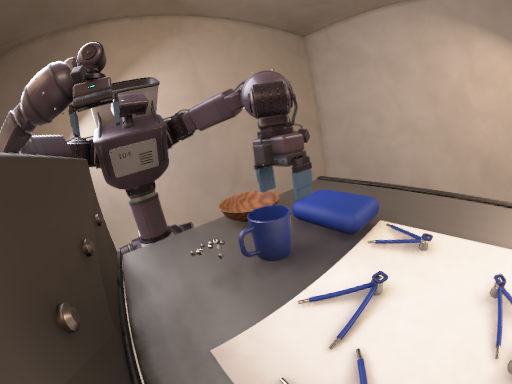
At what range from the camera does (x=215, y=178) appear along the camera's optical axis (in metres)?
1.961

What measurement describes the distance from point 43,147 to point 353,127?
2826 millimetres

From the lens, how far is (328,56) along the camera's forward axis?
2.246 m

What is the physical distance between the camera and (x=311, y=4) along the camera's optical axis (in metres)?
1.516

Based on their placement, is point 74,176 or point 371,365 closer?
point 371,365

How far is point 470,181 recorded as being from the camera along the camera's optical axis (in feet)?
4.283

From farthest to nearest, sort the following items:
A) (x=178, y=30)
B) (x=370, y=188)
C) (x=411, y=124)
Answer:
(x=411, y=124), (x=178, y=30), (x=370, y=188)

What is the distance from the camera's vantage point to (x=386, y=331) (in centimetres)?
18.6

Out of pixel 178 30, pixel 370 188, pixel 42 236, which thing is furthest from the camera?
pixel 178 30

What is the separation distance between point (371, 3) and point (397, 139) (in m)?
1.626

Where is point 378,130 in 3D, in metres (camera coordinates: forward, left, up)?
(2.097, -1.460, 0.733)

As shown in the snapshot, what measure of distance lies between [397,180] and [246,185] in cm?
179.4

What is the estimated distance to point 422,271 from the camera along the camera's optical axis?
0.259 metres

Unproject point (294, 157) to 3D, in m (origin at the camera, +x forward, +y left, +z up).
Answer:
(0.359, -0.068, 0.061)

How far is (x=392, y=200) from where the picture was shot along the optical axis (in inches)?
22.54

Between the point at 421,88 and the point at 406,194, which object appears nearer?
the point at 406,194

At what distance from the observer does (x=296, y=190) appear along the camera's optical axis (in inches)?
13.97

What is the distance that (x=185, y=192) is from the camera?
5.917 feet

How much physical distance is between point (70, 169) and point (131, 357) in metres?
0.329

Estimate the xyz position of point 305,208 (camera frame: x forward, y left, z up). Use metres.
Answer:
(0.529, -0.129, -0.043)

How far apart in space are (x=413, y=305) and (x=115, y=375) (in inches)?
15.49

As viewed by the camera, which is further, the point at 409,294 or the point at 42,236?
the point at 409,294

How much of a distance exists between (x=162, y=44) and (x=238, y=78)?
2.829 ft
